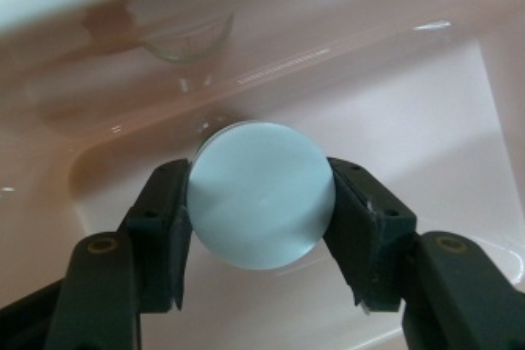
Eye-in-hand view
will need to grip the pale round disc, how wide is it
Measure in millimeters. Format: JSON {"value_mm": 39}
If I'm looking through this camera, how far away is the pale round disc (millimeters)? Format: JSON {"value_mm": 90}
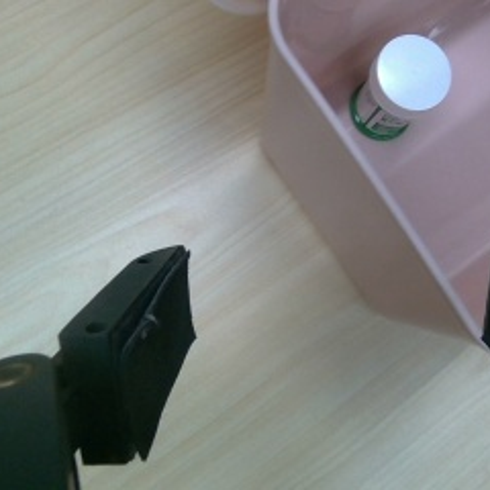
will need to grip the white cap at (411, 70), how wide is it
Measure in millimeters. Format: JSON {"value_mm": 42}
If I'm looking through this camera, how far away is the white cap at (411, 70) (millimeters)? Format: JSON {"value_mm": 223}
